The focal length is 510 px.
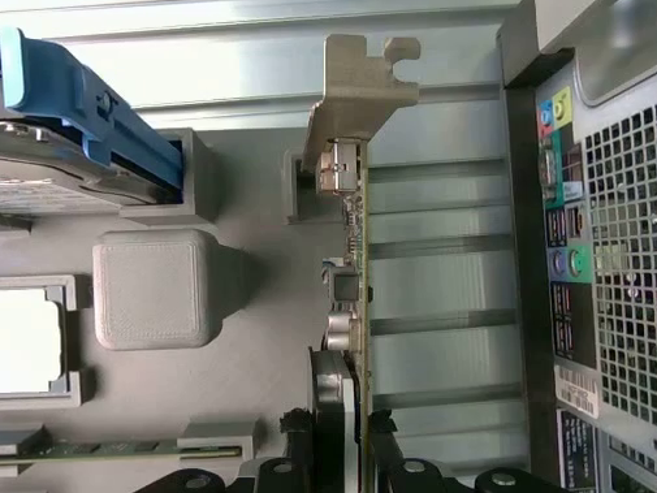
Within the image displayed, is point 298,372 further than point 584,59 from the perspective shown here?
Yes

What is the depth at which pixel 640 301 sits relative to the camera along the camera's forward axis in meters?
0.187

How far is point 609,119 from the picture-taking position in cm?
19.8

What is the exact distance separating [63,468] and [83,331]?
0.072 meters

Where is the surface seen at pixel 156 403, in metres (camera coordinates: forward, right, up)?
(0.256, -0.088, -0.081)

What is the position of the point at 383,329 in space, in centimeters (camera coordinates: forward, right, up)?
(26.9, 2.9, -4.4)

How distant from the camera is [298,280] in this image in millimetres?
262

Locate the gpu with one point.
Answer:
[351,254]

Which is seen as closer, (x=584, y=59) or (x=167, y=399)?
(x=584, y=59)

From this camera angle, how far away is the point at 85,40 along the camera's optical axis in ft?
0.888

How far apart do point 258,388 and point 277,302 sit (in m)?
0.045

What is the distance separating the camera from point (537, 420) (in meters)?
0.252

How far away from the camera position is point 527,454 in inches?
10.40

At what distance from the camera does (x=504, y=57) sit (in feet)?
0.839

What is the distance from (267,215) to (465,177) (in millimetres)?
105

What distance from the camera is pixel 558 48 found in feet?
0.710

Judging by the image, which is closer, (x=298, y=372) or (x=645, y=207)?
(x=645, y=207)

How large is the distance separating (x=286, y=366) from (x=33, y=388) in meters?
0.123
